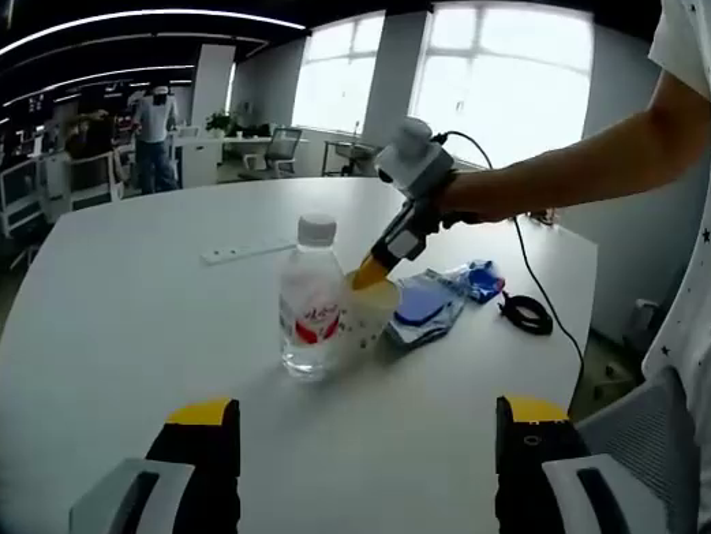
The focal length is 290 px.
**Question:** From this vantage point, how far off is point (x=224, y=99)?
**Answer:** About 4.72 m.

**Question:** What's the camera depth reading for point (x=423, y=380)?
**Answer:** About 0.32 m.

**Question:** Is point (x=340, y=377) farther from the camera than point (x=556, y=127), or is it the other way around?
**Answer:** Point (x=556, y=127).

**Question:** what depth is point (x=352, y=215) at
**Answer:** About 0.84 m.

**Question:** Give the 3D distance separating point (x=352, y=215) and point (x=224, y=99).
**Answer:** About 5.75 m.

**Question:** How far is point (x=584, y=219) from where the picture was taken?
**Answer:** About 1.70 m.

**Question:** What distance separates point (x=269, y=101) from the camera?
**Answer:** About 4.63 m.

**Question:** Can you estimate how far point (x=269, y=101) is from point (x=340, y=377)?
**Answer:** About 5.64 m.

